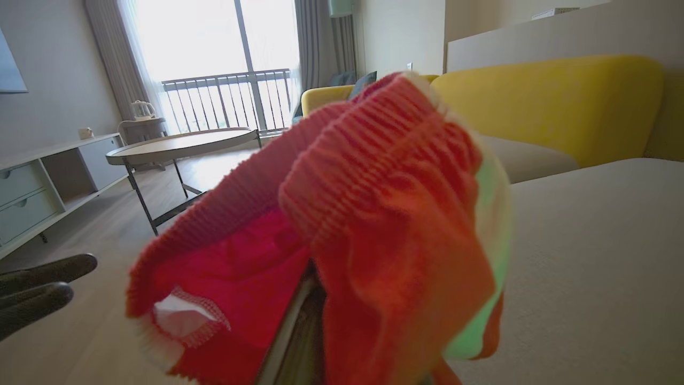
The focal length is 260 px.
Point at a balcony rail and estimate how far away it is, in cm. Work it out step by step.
Pixel: (241, 99)
Edge pixels: (172, 111), (289, 101)
Span in the image = sqrt((289 - 172)^2 + (111 - 101)^2) = 117 px
Real span: about 151.0 cm
Distance from the camera = focal length * real span / span in the image = 260 * 151.0 / 117 = 335.6 cm
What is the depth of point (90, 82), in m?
2.506
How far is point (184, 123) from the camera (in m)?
3.424
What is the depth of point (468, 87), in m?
1.345
